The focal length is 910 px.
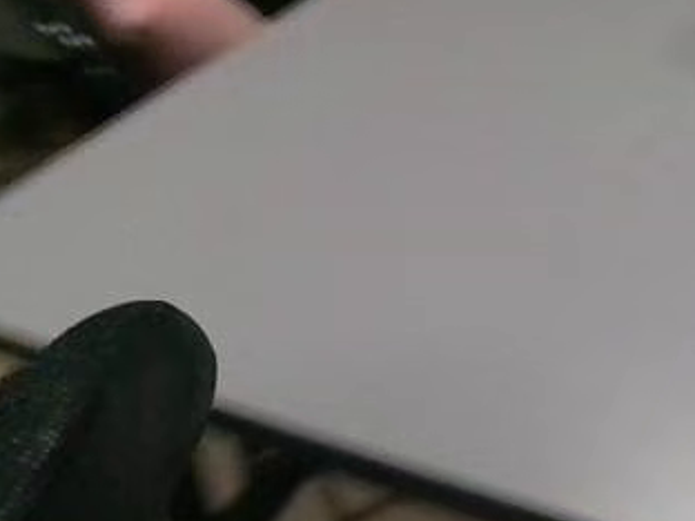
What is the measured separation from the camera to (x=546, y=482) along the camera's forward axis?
239 millimetres

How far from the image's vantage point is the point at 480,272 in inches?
12.65

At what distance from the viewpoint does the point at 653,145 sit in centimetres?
37.5

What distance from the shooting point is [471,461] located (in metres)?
0.250

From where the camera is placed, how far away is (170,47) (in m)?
0.825

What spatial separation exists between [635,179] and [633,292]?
0.241 feet

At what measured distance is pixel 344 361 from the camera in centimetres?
29.4

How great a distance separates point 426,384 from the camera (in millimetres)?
280

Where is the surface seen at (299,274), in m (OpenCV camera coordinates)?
(-0.017, 0.006, 0.338)

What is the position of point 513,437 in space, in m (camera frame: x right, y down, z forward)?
(0.047, 0.050, 0.255)

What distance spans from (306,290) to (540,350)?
9.0cm

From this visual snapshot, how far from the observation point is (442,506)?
0.249m

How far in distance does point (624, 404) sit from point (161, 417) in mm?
200

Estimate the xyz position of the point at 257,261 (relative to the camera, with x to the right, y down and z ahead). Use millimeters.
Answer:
(-34, 1, 352)

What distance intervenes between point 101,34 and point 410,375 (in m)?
0.601

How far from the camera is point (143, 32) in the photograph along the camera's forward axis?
816 mm

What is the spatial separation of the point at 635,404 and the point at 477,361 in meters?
0.051
